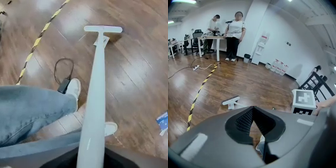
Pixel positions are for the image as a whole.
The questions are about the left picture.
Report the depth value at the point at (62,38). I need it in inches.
around 29.2 in
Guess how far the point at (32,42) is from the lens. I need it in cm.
around 84.9 cm
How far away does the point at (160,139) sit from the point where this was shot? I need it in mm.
around 454 mm
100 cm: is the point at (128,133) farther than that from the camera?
no
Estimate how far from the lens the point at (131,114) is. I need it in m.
around 0.544 m
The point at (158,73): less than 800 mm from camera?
yes
